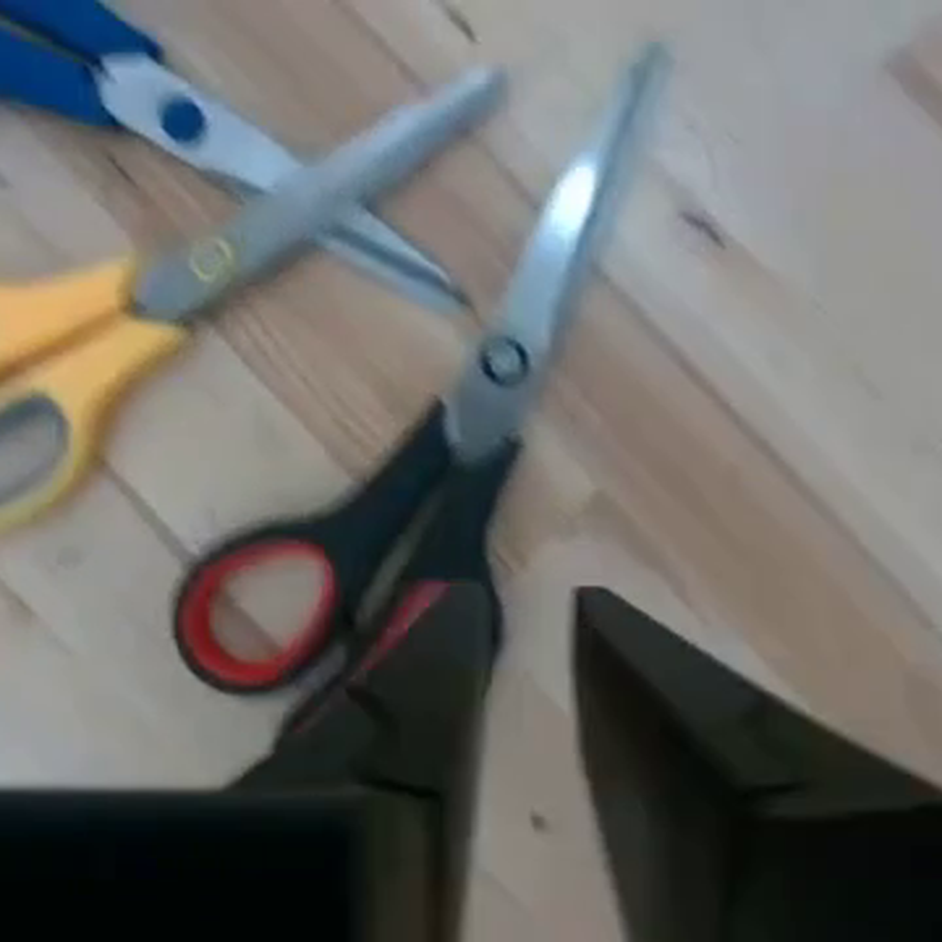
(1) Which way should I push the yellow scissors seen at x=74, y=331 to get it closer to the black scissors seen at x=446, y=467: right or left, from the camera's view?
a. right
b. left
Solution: a.
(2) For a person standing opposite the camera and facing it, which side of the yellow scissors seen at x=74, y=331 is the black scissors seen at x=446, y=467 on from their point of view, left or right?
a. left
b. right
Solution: a.
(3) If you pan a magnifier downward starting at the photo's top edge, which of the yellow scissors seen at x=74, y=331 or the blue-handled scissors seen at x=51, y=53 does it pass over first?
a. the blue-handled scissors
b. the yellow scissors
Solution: a.
